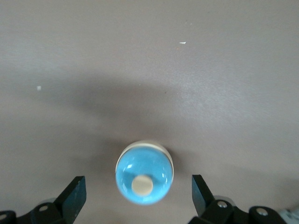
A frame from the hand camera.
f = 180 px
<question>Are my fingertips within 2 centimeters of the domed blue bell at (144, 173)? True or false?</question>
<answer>true</answer>
